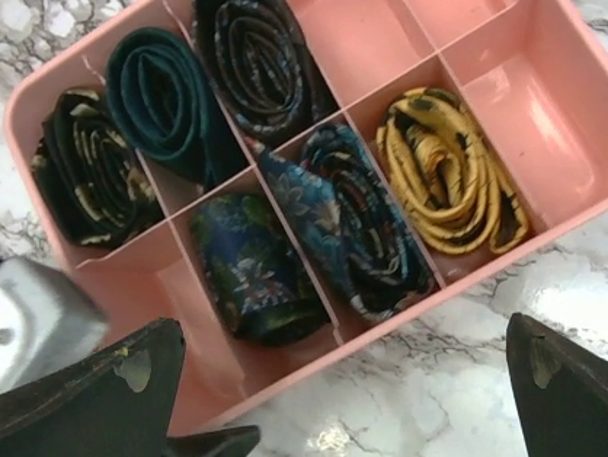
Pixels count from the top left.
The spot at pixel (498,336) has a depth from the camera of 33.8 cm.
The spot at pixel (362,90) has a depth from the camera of 38.3 cm.
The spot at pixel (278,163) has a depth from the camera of 31.3 cm.
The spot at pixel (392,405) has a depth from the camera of 35.1 cm.
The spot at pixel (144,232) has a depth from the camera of 35.6 cm.
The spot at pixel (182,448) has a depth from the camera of 27.4 cm.
